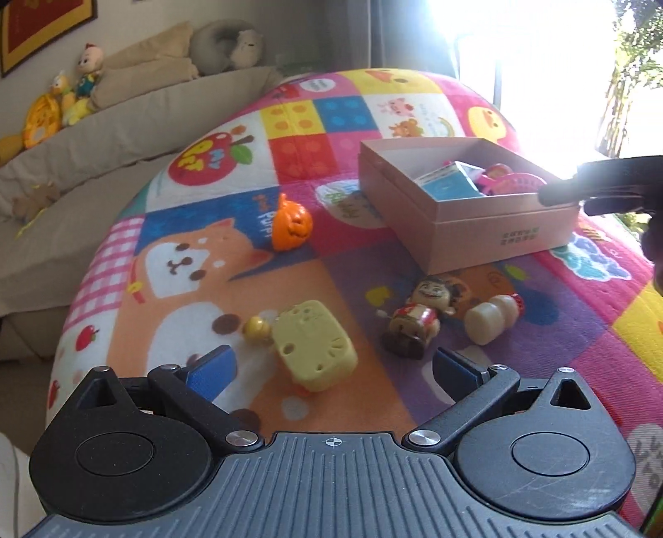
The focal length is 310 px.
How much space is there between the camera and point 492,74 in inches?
85.00

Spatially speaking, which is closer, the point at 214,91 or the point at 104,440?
the point at 104,440

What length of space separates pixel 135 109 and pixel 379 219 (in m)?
1.140

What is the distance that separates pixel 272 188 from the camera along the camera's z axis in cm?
42.3

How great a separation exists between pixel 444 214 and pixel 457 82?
0.615m

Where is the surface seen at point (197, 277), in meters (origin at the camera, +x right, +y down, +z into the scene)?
(-0.126, 0.004, 0.272)

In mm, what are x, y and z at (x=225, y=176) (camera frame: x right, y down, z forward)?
(-155, -141, 418)

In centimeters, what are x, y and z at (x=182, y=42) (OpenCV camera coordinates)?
(-61.0, -94.8, 89.0)

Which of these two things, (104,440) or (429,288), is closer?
(104,440)

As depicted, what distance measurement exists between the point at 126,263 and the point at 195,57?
3.588ft

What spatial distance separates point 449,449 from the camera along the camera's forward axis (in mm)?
60

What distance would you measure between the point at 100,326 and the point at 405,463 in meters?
0.279

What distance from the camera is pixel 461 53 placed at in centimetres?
246.5

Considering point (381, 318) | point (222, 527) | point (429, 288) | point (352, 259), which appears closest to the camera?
point (222, 527)

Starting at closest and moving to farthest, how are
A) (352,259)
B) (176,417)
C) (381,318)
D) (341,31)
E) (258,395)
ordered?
(176,417)
(258,395)
(381,318)
(352,259)
(341,31)

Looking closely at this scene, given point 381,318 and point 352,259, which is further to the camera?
point 352,259

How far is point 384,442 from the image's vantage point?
0.060 m

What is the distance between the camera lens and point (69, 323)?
0.233 meters

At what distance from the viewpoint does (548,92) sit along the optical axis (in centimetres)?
170.0

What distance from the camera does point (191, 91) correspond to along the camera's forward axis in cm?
93.5

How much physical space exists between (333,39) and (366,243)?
1.017 meters

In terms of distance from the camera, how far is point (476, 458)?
5.0 centimetres

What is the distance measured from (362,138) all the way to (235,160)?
0.214 m
